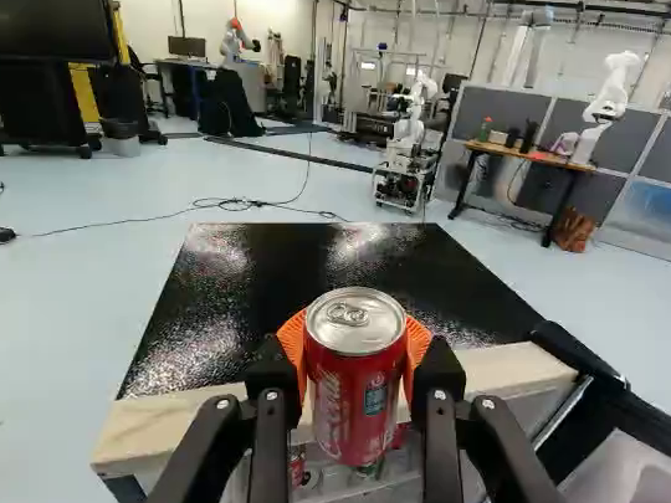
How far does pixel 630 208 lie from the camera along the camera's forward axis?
8.484ft

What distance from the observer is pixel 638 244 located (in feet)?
8.598

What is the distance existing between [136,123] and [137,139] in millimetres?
176

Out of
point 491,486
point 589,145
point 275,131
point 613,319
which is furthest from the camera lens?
point 275,131

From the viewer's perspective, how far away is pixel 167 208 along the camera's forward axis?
2.562 m

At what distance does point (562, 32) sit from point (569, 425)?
352.38 inches

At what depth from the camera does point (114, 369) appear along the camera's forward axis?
45.77 inches

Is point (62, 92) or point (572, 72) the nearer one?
point (62, 92)

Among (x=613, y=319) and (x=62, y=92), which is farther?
(x=62, y=92)

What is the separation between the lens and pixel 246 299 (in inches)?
15.18

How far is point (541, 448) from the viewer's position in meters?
0.339

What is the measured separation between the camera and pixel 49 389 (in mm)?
1064

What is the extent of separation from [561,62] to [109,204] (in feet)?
28.283

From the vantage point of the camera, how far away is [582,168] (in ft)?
7.497

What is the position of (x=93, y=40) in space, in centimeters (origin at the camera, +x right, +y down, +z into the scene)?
(-218.6, -191.2, 295.6)

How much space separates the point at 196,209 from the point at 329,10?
7.478m

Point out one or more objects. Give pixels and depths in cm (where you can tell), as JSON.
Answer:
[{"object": "fridge", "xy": [191, 337], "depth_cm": 32.8}, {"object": "red drink can", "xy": [354, 398]}]

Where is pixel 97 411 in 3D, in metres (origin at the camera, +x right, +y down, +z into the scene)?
(-0.795, 0.540, 1.005)
